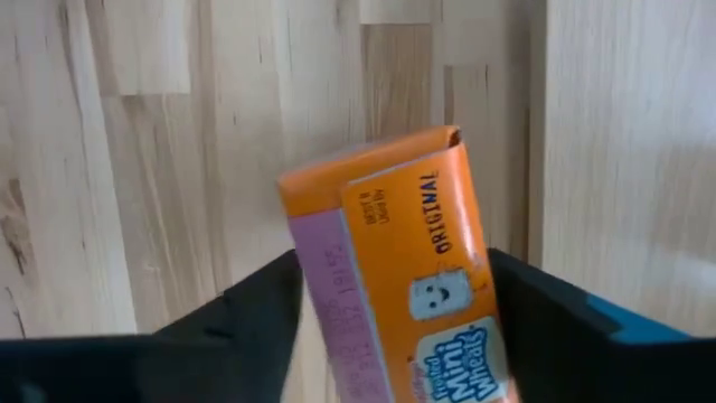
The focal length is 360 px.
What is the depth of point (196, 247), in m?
0.198
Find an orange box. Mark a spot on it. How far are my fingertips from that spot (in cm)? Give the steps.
Where the fingertips would meet: pixel (400, 264), depth ≈ 10.9 cm
Orange box: pixel (382, 203), depth ≈ 7.5 cm
Ahead = object depth − fingertip depth = 7.5 − 10.9 = -3.4 cm
Right of the fingertips ≈ -0.7 cm
Down from the fingertips ≈ -1.8 cm
Distance = √(ahead² + right² + down²) = √((-3.4)² + (-0.7)² + (-1.8)²) = 3.9 cm
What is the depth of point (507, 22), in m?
0.198
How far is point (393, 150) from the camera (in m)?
0.076
